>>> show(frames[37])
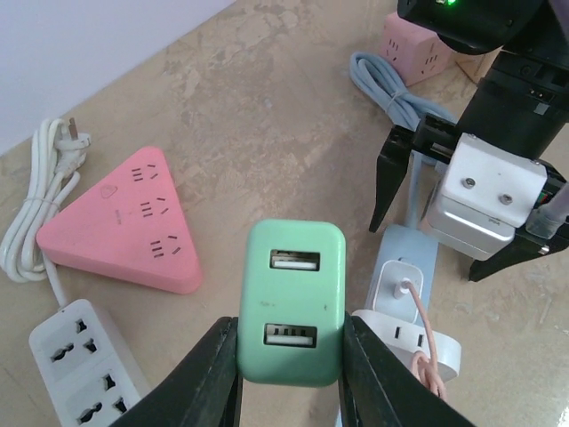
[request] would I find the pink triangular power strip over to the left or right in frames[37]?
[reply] Left
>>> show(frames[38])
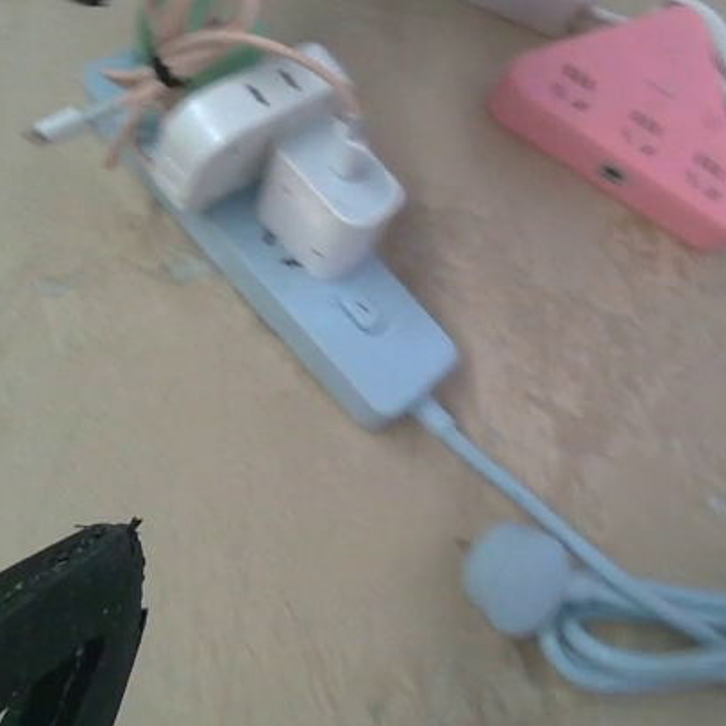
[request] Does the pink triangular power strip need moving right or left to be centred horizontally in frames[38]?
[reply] Left
